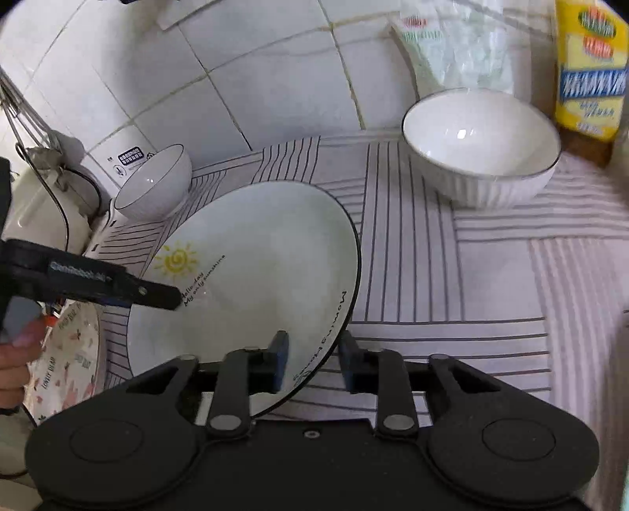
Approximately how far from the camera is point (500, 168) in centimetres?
20.6

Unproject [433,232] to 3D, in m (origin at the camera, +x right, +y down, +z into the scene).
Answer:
(0.092, -0.030, 0.206)

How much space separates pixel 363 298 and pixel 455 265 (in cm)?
7.0

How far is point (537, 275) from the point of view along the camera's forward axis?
15.6cm

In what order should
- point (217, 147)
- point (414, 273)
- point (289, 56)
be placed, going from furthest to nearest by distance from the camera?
point (217, 147) > point (289, 56) > point (414, 273)

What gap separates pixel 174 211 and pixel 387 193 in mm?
272

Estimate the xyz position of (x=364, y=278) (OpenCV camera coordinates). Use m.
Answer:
(0.038, 0.004, 0.211)

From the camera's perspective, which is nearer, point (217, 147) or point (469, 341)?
point (469, 341)

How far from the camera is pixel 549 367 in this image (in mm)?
127

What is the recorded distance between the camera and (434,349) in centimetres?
16.7

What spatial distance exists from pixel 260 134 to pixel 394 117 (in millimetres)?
178

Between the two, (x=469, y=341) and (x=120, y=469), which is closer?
(x=120, y=469)

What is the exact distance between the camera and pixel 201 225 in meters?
0.240

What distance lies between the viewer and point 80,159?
0.397 metres

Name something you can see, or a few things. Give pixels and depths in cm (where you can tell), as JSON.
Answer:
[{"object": "white appliance", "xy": [40, 212]}, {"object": "yellow-labelled bottle", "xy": [590, 67]}, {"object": "plastic bag", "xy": [447, 44], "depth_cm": 17.1}]

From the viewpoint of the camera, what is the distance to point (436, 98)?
0.202 meters

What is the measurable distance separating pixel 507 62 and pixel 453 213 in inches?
6.27

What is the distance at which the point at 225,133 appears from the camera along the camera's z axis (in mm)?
368
